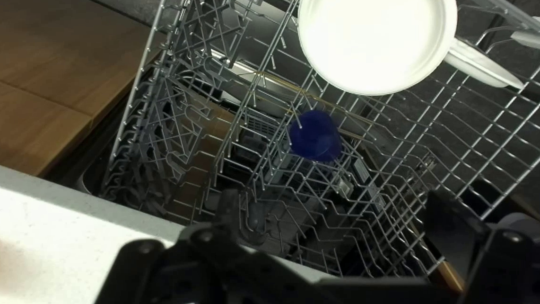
Distance of the white pan-like dish located at (x=375, y=35) from the lens (centimetres)? Answer in a sentence. Answer: The distance between the lens and the white pan-like dish located at (x=375, y=35) is 42.7 centimetres.
Distance of pixel (x=247, y=295) from the lens (centimetres)? Answer in a sentence. Answer: The distance between the lens and pixel (x=247, y=295) is 8.8 centimetres.
Distance of pixel (x=25, y=135) from the lens (centimetres)? Answer in a sentence. Answer: The distance between the lens and pixel (x=25, y=135) is 39.0 centimetres.
